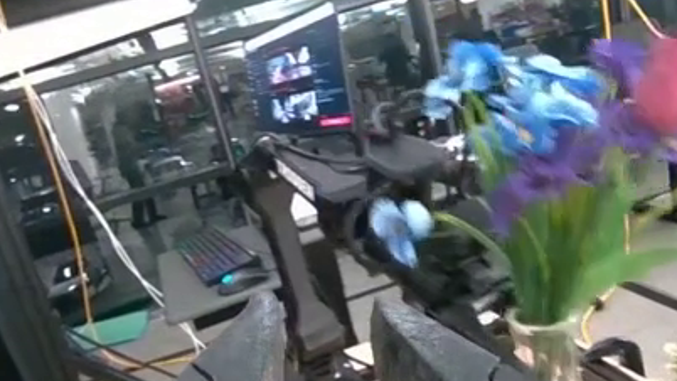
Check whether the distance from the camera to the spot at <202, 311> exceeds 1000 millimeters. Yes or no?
Yes.
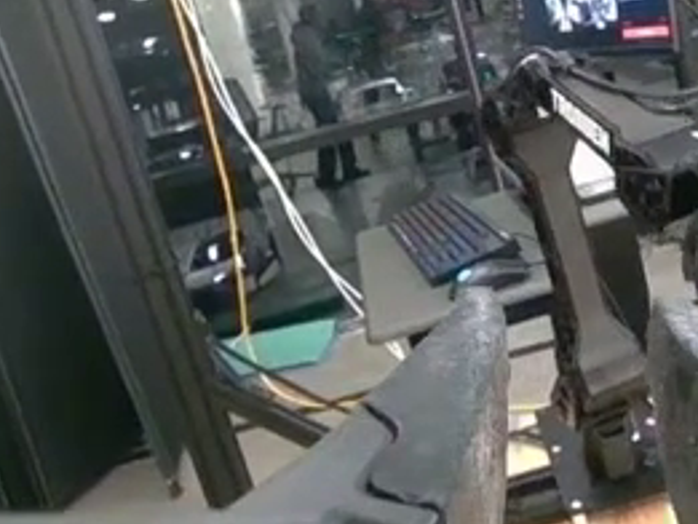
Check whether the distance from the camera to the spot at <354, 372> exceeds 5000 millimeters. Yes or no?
No.
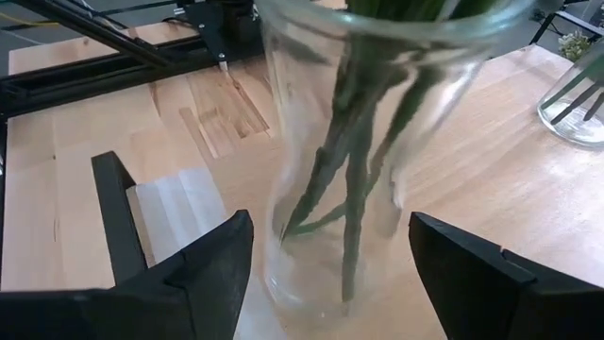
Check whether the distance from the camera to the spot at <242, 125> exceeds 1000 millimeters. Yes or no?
No.
